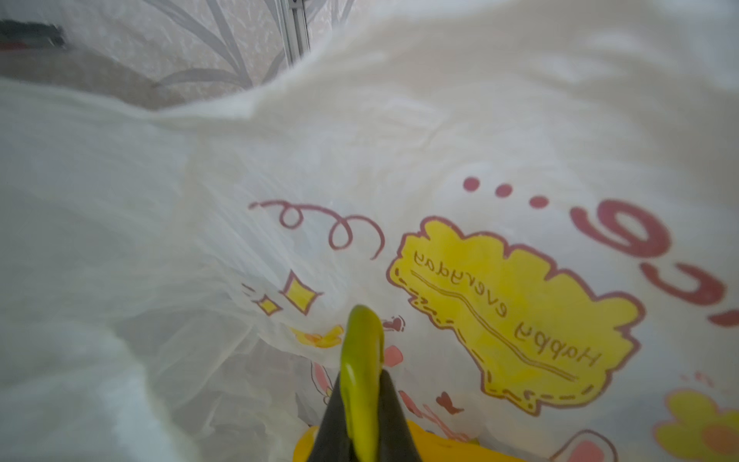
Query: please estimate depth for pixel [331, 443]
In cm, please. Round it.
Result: 6 centimeters
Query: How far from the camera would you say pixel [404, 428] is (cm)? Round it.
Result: 7 centimeters
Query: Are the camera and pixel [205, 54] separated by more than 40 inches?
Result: nope
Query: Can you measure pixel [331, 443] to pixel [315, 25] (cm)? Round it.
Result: 55 centimeters
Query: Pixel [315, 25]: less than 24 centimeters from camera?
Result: nope
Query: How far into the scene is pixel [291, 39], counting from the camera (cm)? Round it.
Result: 47 centimeters
